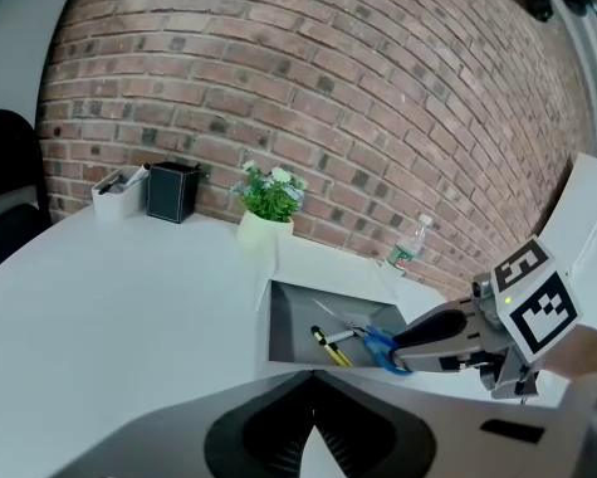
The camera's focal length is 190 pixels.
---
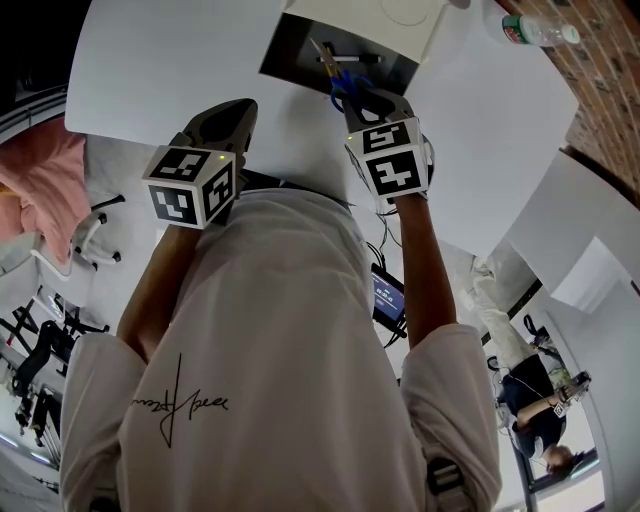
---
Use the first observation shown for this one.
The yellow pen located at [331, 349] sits 230 mm from the camera.
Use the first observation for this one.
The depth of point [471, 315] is 145 mm.
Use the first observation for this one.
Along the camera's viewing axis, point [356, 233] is 581 mm out.
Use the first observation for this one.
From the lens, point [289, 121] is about 432 mm away.
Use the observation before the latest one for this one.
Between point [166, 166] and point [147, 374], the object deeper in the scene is point [166, 166].
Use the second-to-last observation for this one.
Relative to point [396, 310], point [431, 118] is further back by 145 mm.
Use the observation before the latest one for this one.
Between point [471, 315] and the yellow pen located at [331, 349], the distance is 181 mm.
